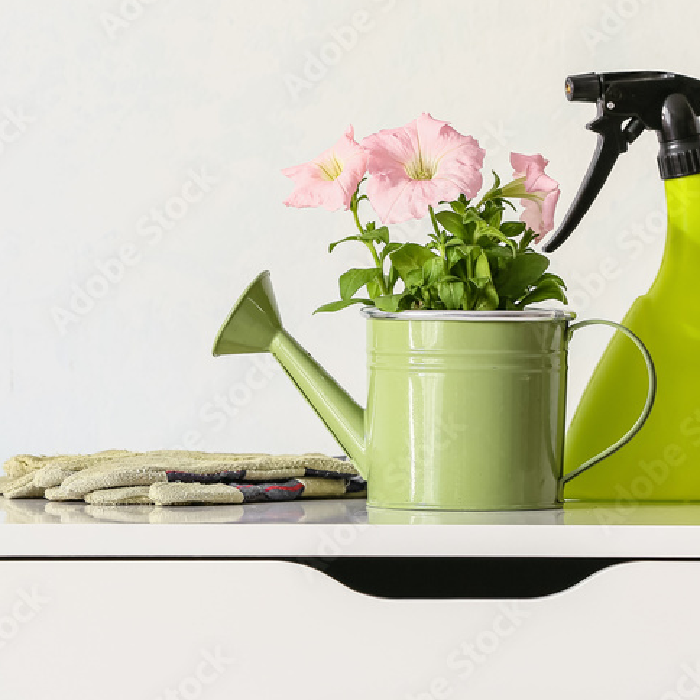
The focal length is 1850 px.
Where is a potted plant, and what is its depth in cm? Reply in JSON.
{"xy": [438, 321], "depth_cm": 109.7}
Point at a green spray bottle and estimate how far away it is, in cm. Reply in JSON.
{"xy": [676, 318], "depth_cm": 118.6}
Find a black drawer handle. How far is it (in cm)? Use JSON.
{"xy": [457, 576], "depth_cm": 104.5}
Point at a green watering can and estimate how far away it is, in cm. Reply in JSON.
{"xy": [443, 401], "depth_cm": 109.7}
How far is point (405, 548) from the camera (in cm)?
103.7
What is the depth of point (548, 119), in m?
1.490
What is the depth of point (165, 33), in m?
1.483
